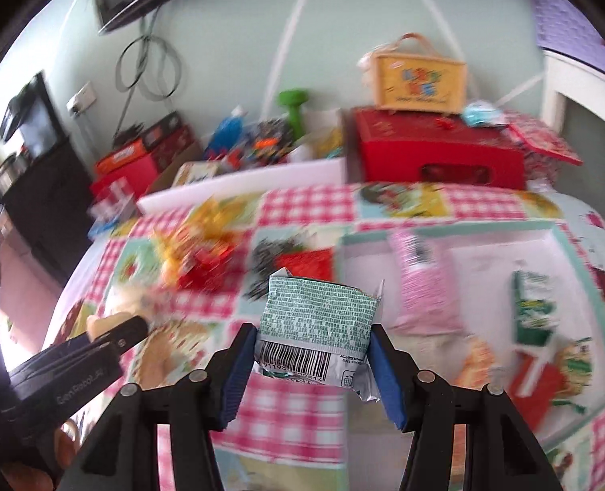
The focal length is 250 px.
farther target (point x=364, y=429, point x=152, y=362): point x=152, y=362
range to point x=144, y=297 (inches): 9.1
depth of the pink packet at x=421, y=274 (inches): 7.1
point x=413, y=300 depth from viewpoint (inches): 6.8
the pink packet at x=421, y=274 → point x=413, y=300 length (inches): 0.9
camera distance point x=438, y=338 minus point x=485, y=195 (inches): -4.6
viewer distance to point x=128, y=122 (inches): 22.6
